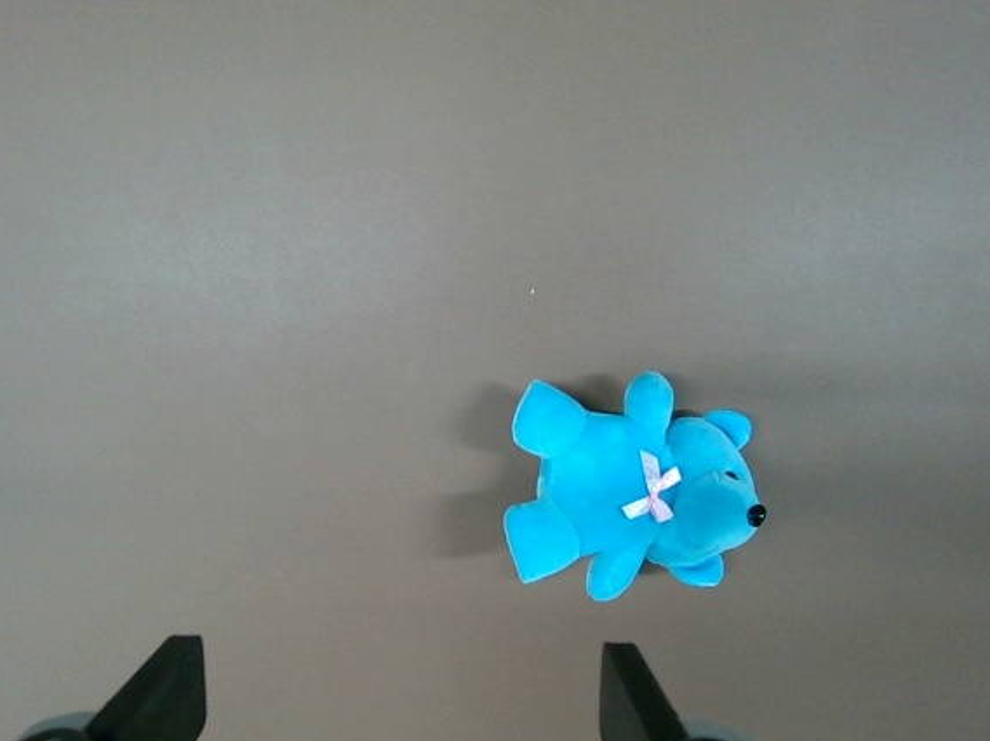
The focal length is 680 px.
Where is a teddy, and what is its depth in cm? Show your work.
Pixel: (639, 486)
Edge pixels: (537, 494), (750, 475)
Apparent size = √((750 - 537)² + (494 - 475)²) = 214 px
Actual size ≈ 15.7 cm
Depth = focal length × actual size / apparent size = 680 × 15.7 / 214 = 49.9 cm
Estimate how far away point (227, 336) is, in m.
0.54
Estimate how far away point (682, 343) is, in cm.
52.5
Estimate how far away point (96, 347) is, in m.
0.55
